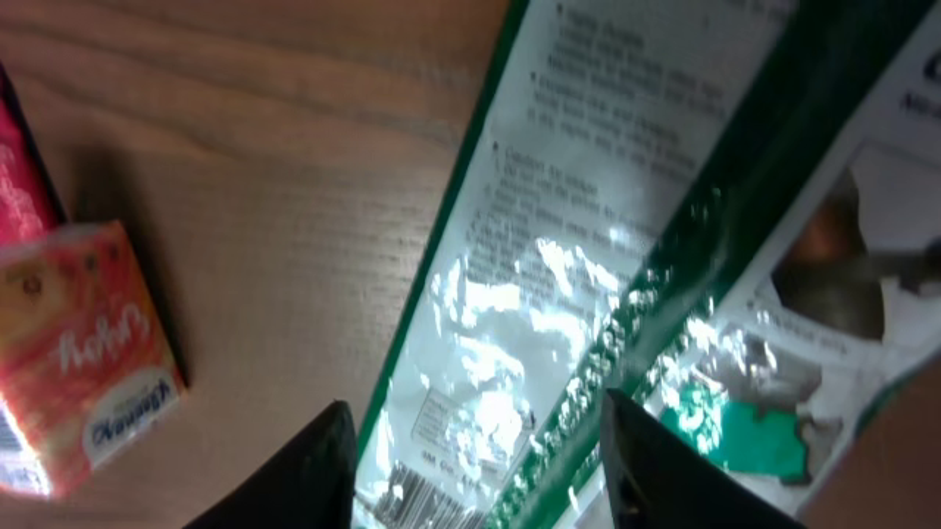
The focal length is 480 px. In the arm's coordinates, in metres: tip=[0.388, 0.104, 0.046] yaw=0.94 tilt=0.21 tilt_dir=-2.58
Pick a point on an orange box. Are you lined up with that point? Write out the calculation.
Orange box: pixel (90, 373)
Where the gripper would land: (498, 330)
Gap right in the picture: about -0.126 m
Gap up in the picture: about -0.019 m
Picture right, in the arm's axes = (cos(yaw), sin(yaw)) = (cos(0.94), sin(0.94)) = (0.590, 0.808)
Picture up, in the arm's axes = (-sin(yaw), cos(yaw)) = (-0.808, 0.590)
Move = gap right * picture right + gap up * picture up = -0.126 * (0.590, 0.808) + (-0.019) * (-0.808, 0.590) = (-0.059, -0.113) m
New position = tip + move = (0.388, 0.104) + (-0.059, -0.113) = (0.329, -0.009) m
Length of the move = sqrt((-0.059)^2 + (-0.113)^2) = 0.127 m
Lined up (within 0.02 m)? 0.127 >= 0.02, so no
